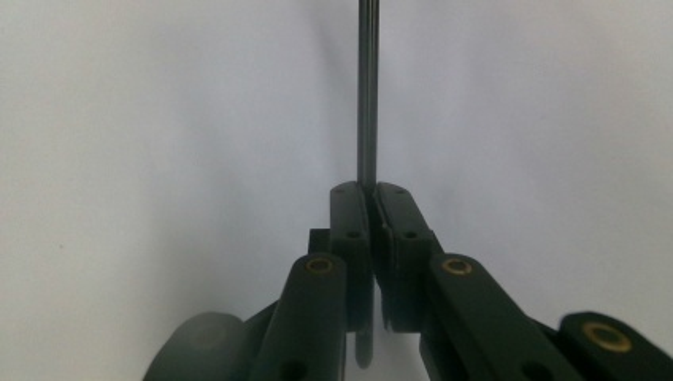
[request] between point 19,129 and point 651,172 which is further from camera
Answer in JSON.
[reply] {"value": "point 19,129"}
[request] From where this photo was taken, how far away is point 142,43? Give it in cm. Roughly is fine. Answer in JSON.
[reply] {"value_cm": 16}
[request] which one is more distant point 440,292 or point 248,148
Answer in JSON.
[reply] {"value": "point 248,148"}
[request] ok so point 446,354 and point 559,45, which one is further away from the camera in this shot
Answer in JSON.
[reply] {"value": "point 559,45"}
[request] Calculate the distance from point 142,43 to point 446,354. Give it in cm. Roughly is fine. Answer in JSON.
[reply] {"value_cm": 18}
